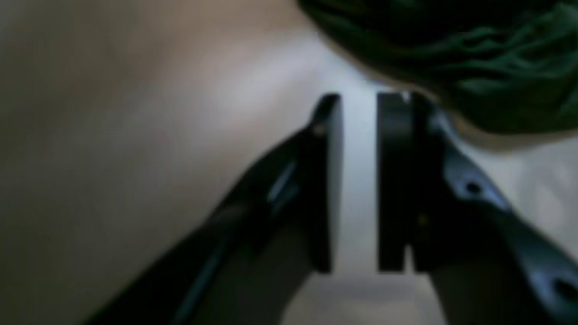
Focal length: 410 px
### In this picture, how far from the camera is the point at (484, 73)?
9.5 inches

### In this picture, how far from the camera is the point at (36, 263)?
8.8 inches

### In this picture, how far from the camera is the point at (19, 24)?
11.8 inches

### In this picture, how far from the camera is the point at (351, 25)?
11.1 inches

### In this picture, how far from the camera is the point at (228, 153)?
9.6 inches

